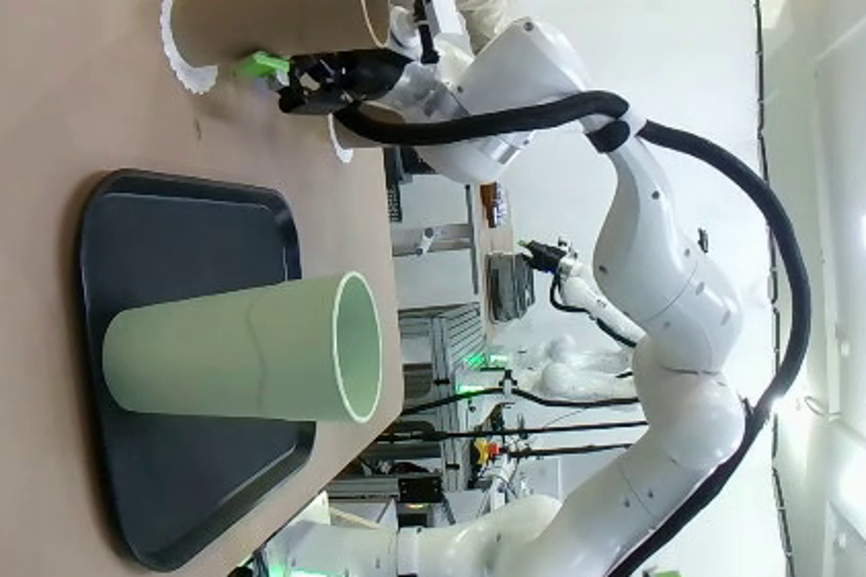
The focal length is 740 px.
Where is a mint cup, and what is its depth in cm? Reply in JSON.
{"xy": [230, 350], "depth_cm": 39.5}
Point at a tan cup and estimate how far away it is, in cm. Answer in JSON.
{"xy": [282, 7], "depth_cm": 48.8}
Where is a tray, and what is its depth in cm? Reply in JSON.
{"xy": [191, 220], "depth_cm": 54.3}
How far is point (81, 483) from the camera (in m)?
0.395
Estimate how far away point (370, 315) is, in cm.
46.1
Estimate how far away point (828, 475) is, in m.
3.748
